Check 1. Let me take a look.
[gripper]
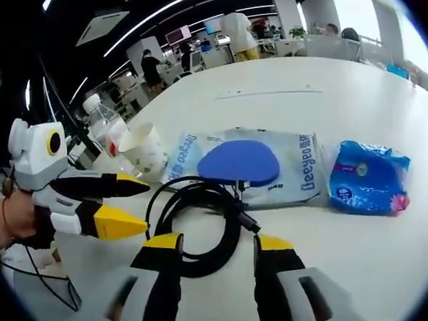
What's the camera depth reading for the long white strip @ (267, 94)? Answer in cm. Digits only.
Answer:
34.6
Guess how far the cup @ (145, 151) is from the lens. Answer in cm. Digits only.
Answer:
19.6
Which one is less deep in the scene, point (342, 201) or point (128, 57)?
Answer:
point (342, 201)
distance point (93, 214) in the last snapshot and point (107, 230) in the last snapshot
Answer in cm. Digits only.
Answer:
1.7
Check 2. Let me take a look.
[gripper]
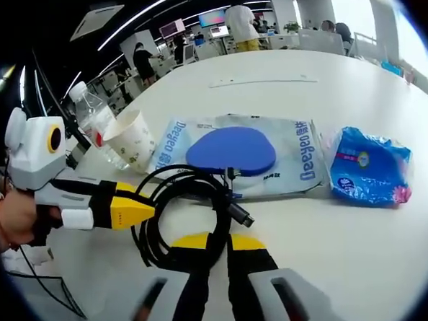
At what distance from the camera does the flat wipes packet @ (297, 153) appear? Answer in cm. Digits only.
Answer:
14.9
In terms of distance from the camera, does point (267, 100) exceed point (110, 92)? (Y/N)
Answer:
N
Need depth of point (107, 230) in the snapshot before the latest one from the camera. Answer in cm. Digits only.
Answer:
8.4
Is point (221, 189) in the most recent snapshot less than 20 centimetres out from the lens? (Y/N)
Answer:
Y
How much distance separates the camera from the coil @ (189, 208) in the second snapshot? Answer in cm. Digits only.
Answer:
15.8
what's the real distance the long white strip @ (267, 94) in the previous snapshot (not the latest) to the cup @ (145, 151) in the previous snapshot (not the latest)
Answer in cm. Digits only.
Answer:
31.2
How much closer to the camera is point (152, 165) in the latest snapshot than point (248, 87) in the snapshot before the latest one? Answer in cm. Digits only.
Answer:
22.6
